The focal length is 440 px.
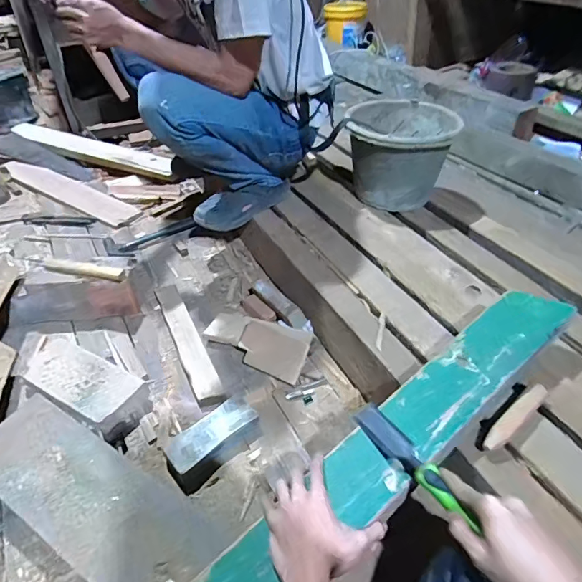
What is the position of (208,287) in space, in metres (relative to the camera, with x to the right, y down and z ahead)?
(-0.218, -0.008, 1.155)

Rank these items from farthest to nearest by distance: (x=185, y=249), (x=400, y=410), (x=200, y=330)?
(x=185, y=249), (x=200, y=330), (x=400, y=410)

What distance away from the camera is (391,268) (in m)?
0.979

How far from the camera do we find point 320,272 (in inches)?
38.45

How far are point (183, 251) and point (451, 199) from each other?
0.763 m

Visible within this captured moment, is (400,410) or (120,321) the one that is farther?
(120,321)

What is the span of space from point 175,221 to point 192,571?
1.066 m

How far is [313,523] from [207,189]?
125.8 cm

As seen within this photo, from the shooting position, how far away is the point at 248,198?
3.781 ft

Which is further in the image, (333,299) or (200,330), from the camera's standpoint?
(200,330)

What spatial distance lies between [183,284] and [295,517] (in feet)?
2.525

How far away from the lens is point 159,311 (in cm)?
107.5

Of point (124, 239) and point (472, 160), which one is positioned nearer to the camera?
point (124, 239)

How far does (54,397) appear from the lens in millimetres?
817

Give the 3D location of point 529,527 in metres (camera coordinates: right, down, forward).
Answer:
(0.222, 0.221, 0.410)

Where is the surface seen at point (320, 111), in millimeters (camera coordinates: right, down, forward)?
(71, -439, 1074)

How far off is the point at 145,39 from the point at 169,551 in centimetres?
86.2

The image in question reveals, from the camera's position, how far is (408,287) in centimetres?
92.9

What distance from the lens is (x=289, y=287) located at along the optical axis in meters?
1.066

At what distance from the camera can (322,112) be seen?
1.083 meters

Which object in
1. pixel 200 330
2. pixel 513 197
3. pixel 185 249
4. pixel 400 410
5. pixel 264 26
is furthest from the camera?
pixel 513 197

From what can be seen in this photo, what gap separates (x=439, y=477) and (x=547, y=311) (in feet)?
1.260

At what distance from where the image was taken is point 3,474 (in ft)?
2.243
